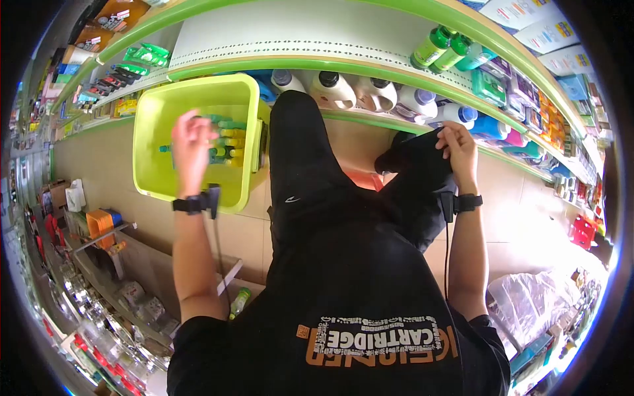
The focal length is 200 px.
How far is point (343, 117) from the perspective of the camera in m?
0.832

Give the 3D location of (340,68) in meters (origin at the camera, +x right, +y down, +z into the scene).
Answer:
(0.073, -0.299, 0.415)

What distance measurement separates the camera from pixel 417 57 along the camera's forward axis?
13.06 inches

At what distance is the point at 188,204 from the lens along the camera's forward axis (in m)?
0.324

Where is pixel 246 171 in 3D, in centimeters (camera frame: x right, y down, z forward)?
(-15.7, -5.3, 48.2)

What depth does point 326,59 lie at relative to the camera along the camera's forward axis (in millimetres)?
400

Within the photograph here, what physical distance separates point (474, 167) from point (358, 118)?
56.7cm

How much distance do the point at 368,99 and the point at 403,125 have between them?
0.224 meters

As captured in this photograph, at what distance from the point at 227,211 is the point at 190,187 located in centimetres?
18.5

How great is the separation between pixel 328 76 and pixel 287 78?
0.144 meters

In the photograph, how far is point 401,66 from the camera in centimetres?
38.2

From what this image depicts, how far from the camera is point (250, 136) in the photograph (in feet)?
1.518

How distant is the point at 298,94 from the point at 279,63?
9.5 cm

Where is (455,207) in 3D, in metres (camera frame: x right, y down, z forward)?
(0.322, 0.031, 0.365)

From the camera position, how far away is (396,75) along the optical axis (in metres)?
0.398

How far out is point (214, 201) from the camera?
37.5 cm

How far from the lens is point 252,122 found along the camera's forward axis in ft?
1.490

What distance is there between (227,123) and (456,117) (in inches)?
31.15
